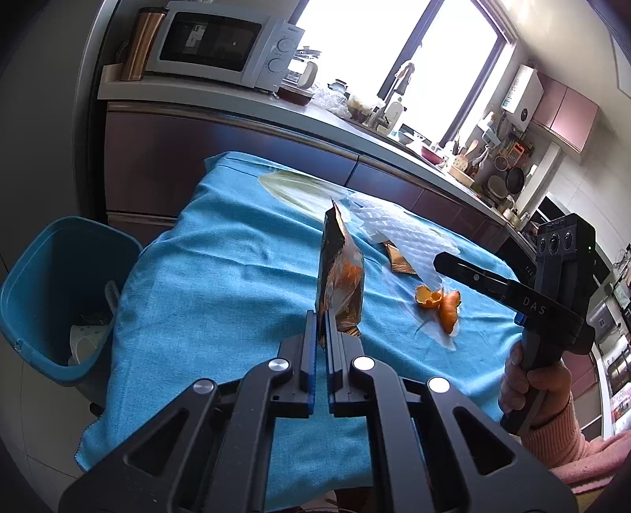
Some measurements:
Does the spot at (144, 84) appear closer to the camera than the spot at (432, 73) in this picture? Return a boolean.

true

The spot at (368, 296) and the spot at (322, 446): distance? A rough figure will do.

approximately 7 in

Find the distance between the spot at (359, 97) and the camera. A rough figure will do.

approximately 39 in

